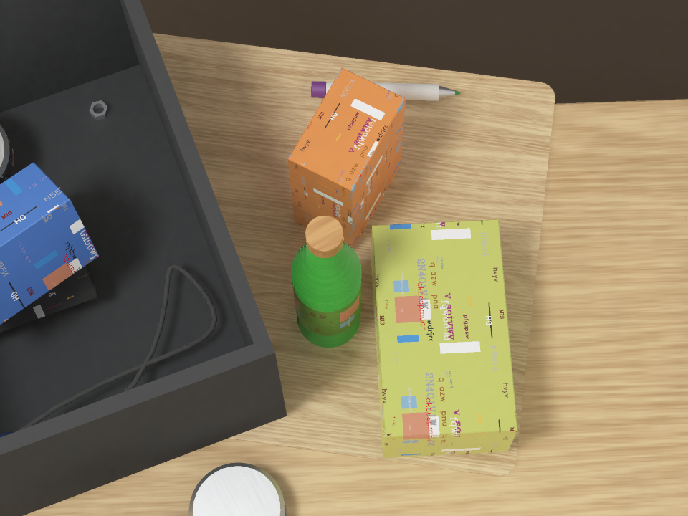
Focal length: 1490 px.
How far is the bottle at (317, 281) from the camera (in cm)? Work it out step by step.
Physical size ≈ 5.8 cm
Opposite edges: (292, 281), (360, 281)
Size in the image = 360 − 292 = 68 px
Depth = focal length × physical size ÷ size in the image = 1490 × 5.8 ÷ 68 = 127.1 cm
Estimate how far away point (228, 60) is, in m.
1.488
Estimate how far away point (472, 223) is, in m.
1.332
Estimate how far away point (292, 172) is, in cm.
130.7
